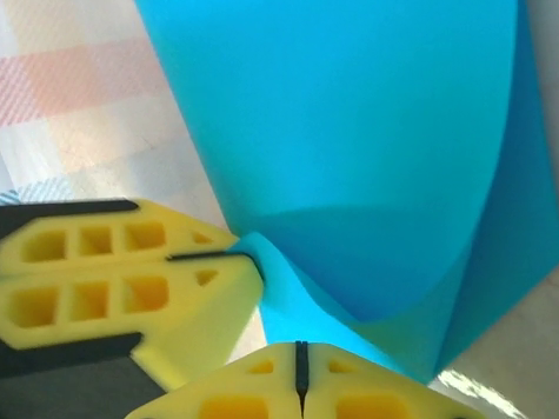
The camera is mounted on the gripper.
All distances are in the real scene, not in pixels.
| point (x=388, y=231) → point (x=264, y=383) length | 3.5 centimeters |
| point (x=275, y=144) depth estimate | 10.6 centimeters |
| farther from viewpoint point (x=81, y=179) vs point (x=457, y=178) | point (x=81, y=179) |
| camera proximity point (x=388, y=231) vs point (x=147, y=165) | point (x=388, y=231) |
